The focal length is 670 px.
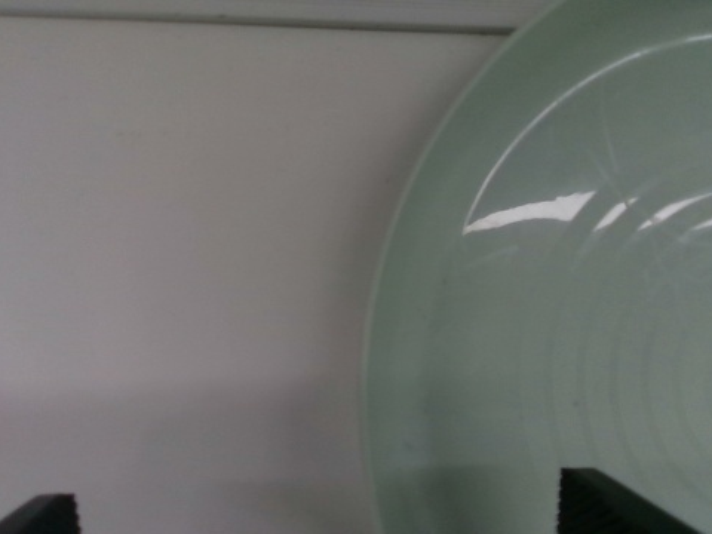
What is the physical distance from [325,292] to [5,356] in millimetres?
77

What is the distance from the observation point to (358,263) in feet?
0.526

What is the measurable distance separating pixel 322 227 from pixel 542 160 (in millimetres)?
57

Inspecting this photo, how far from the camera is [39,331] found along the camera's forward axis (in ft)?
0.524

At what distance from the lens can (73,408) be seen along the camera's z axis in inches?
6.40

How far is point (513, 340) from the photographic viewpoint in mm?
167

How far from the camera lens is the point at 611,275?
6.58 inches

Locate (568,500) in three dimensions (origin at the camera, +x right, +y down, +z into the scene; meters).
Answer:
(0.036, 0.039, 0.114)

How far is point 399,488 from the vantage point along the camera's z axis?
16.7 centimetres

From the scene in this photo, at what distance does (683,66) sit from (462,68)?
2.16 inches

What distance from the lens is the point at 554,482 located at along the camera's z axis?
168 millimetres

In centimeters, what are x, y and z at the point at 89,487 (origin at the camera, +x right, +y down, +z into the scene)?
(-6.4, 5.3, 16.3)

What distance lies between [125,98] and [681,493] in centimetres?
16.7

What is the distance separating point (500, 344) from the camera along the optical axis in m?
0.167

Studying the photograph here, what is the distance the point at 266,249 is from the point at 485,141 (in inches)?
2.35

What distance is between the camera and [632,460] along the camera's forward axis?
168mm

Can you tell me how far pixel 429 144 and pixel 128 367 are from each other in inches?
3.56

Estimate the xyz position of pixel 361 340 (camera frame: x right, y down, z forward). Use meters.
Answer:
(0.001, 0.018, 0.163)
